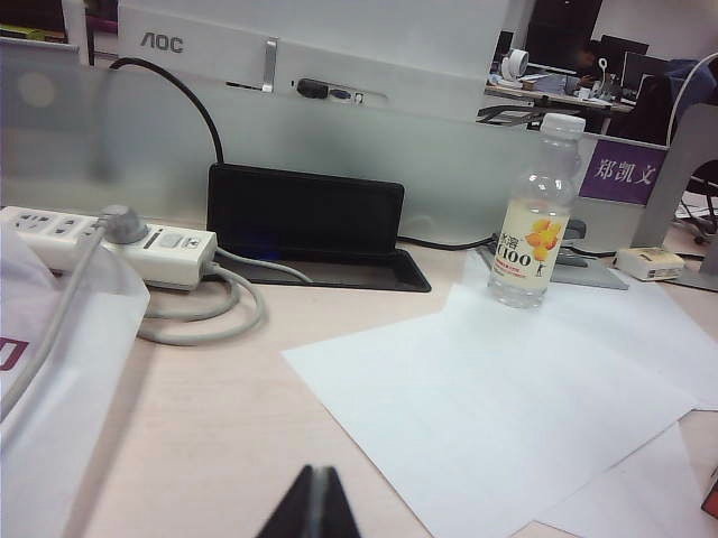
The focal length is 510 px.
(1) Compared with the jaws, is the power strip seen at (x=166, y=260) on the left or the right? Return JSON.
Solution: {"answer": "left"}
